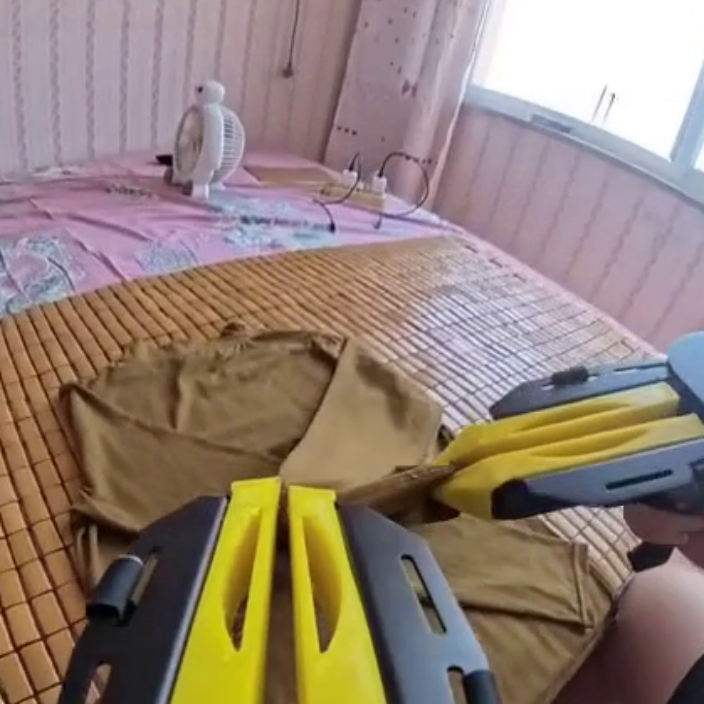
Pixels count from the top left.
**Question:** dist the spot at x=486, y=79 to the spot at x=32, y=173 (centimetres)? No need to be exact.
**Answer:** 191cm.

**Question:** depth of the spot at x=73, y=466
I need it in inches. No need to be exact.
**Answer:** 18in.

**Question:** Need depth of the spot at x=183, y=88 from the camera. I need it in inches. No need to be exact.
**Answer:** 72in.

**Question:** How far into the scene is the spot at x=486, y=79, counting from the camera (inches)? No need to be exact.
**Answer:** 80in.

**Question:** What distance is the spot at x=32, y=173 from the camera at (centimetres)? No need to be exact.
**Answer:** 145cm.

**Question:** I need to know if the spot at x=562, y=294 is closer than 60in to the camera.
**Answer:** Yep.

